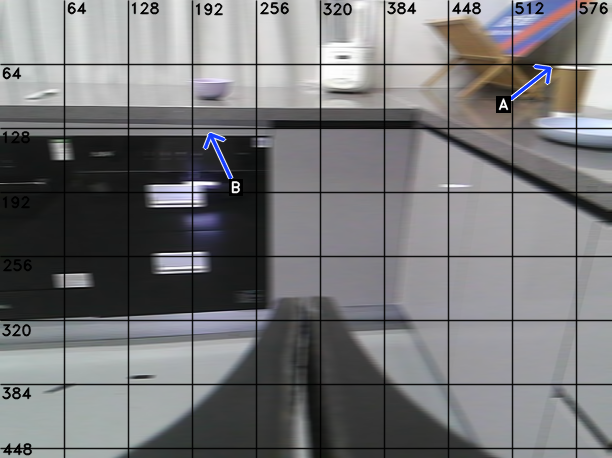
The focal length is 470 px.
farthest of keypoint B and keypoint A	keypoint A
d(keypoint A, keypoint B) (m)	1.18
